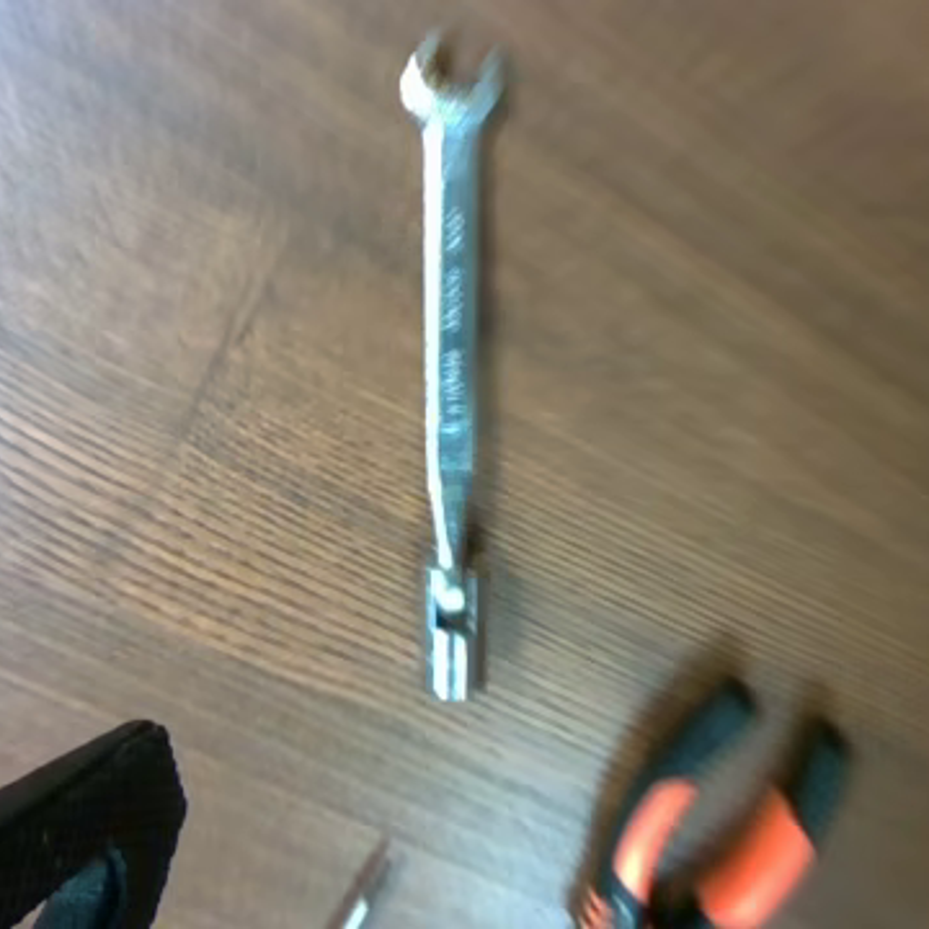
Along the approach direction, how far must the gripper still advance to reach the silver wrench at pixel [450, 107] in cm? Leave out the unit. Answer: 13
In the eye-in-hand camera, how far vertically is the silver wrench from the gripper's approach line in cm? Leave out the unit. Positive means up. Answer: 7
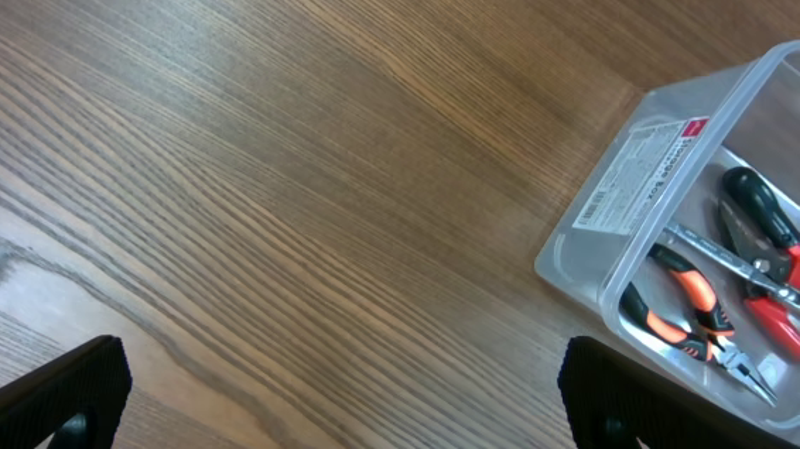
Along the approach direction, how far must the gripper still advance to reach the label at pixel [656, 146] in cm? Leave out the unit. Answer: 19
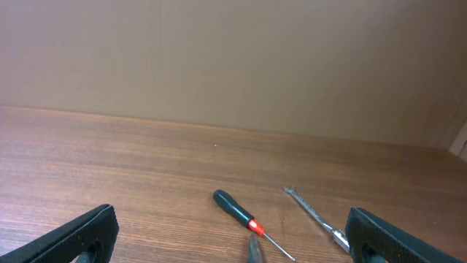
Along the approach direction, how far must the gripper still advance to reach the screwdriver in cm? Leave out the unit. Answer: 21
